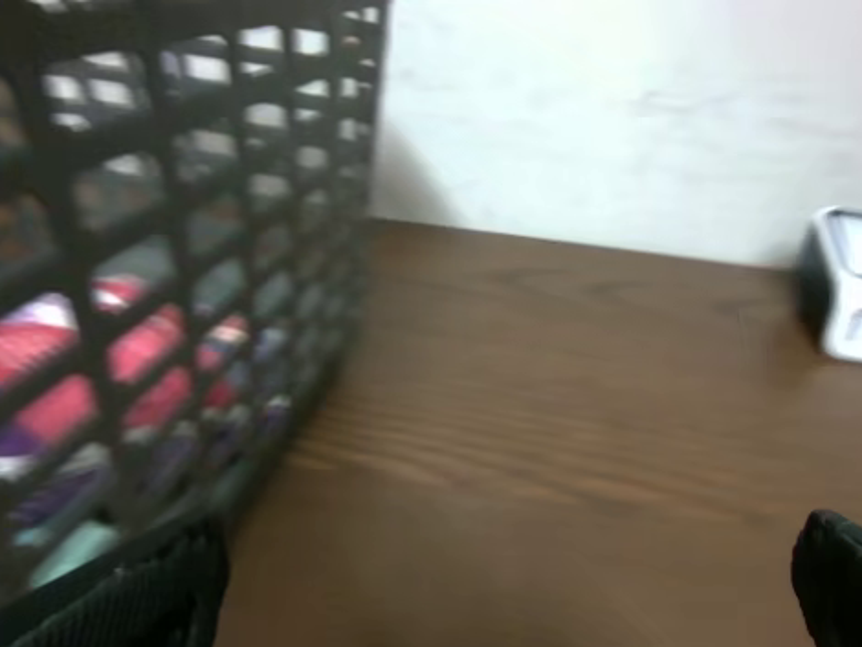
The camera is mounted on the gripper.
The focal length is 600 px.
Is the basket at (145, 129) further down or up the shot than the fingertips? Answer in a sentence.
In the shot, the basket at (145, 129) appears further up.
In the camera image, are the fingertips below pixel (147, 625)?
No.
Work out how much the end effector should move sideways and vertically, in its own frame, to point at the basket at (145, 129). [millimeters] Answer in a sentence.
It's 96 mm left and 51 mm up in the gripper's frame.
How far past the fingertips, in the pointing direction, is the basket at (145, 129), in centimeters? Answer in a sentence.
Along the tool axis, the basket at (145, 129) sits beyond the tool tip by 9.5 cm.
